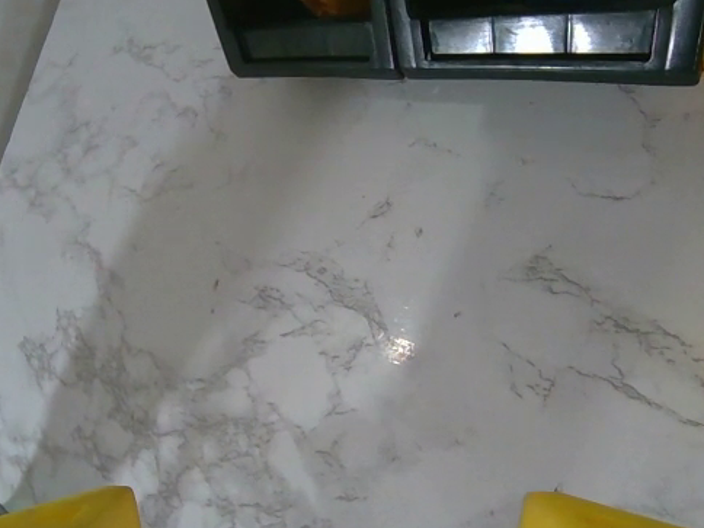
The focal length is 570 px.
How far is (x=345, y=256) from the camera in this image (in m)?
0.297

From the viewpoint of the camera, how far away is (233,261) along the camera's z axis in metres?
0.341

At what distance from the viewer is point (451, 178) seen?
27.6 centimetres

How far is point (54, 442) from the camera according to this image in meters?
0.392

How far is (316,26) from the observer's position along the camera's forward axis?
0.951 feet

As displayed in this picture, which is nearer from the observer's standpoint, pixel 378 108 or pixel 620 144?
pixel 620 144

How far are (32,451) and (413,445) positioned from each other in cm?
31.2

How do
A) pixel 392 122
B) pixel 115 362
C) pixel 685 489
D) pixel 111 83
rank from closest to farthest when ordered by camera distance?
1. pixel 685 489
2. pixel 392 122
3. pixel 115 362
4. pixel 111 83

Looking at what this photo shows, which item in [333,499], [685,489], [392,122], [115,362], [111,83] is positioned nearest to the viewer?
[685,489]

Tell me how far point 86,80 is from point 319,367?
1.238ft

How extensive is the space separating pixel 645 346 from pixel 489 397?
62 mm

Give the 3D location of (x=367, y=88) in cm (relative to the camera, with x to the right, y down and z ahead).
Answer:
(0.8, -9.6, 32.0)

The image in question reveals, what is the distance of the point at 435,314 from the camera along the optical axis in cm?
26.1

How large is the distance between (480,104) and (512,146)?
0.030 m

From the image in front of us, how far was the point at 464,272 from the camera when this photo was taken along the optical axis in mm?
259

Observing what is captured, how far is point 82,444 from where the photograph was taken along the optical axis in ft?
1.228

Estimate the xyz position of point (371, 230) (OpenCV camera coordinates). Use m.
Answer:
(0.010, -0.017, 0.293)

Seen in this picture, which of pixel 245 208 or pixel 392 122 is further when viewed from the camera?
pixel 245 208

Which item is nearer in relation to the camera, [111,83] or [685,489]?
[685,489]

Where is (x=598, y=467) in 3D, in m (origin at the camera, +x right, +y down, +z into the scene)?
(0.090, 0.075, 0.208)

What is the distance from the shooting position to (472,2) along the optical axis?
0.273m

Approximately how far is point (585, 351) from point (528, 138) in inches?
3.83

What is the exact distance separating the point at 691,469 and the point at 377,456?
0.401 feet
